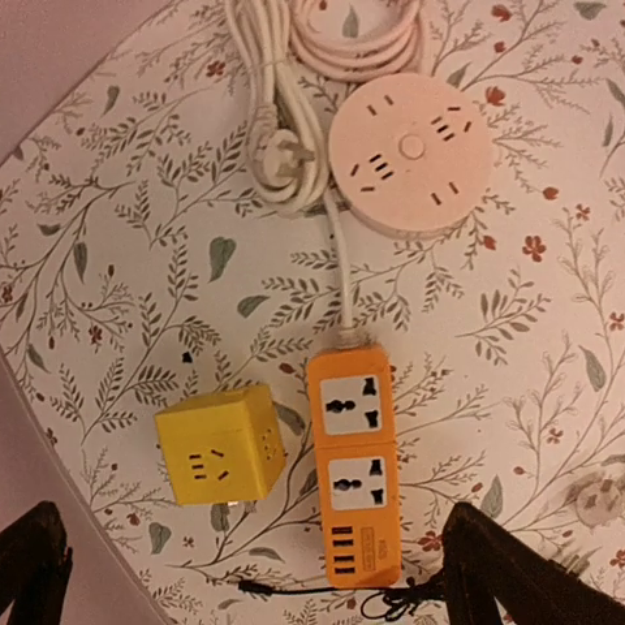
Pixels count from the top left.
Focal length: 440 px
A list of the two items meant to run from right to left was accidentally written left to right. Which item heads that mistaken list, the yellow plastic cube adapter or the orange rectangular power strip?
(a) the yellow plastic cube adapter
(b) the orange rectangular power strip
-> (a) the yellow plastic cube adapter
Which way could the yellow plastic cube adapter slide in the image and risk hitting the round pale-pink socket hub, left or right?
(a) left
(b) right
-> (b) right
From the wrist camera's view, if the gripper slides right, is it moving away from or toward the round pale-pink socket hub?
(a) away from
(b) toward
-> (b) toward
